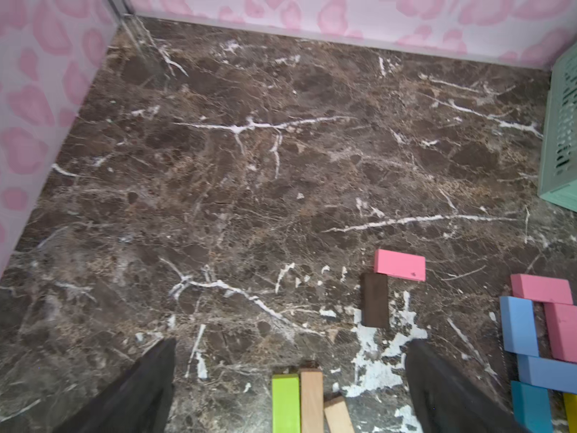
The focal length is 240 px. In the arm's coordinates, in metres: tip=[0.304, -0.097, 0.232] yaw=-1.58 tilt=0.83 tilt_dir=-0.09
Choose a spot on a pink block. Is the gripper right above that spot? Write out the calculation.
Pink block: at (400, 265)
Going straight down, the gripper lands at: (276, 326)
Gap right in the picture ≈ 0.156 m
Gap up in the picture ≈ 0.066 m
Picture right, in the arm's axes = (cos(yaw), sin(yaw)) = (cos(-1.58), sin(-1.58)) = (-0.009, -1.000)
Picture up, in the arm's axes = (-sin(yaw), cos(yaw)) = (1.000, -0.009)
Move = gap right × picture right + gap up × picture up = 0.156 × (-0.009, -1.000) + 0.066 × (1.000, -0.009) = (0.065, -0.157) m
Target = tip + move = (0.304, -0.097) + (0.065, -0.157) = (0.369, -0.254) m
Length of the move = √(0.065² + (-0.157)²) = 0.170 m
Lined up (within 0.02 m)? 0.170 ≥ 0.02, so no
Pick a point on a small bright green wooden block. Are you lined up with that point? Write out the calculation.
Small bright green wooden block: at (284, 382)
Going straight down, the gripper lands at: (276, 326)
Gap right in the picture ≈ 0.010 m
Gap up in the picture ≈ -0.053 m
Picture right, in the arm's axes = (cos(yaw), sin(yaw)) = (cos(-1.58), sin(-1.58)) = (-0.009, -1.000)
Picture up, in the arm's axes = (-sin(yaw), cos(yaw)) = (1.000, -0.009)
Move = gap right × picture right + gap up × picture up = 0.010 × (-0.009, -1.000) + (-0.053) × (1.000, -0.009) = (-0.053, -0.010) m
Target = tip + move = (0.304, -0.097) + (-0.053, -0.010) = (0.251, -0.107) m
Length of the move = √((-0.053)² + (-0.010)²) = 0.054 m
Lined up (within 0.02 m)? 0.054 ≥ 0.02, so no
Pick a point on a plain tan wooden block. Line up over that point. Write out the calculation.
Plain tan wooden block: at (337, 415)
Going straight down, the gripper lands at: (276, 326)
Gap right in the picture ≈ 0.067 m
Gap up in the picture ≈ -0.083 m
Picture right, in the arm's axes = (cos(yaw), sin(yaw)) = (cos(-1.58), sin(-1.58)) = (-0.009, -1.000)
Picture up, in the arm's axes = (-sin(yaw), cos(yaw)) = (1.000, -0.009)
Move = gap right × picture right + gap up × picture up = 0.067 × (-0.009, -1.000) + (-0.083) × (1.000, -0.009) = (-0.084, -0.066) m
Target = tip + move = (0.304, -0.097) + (-0.084, -0.066) = (0.220, -0.163) m
Length of the move = √((-0.084)² + (-0.066)²) = 0.107 m
Lined up already (within 0.02 m)? 0.107 ≥ 0.02, so no
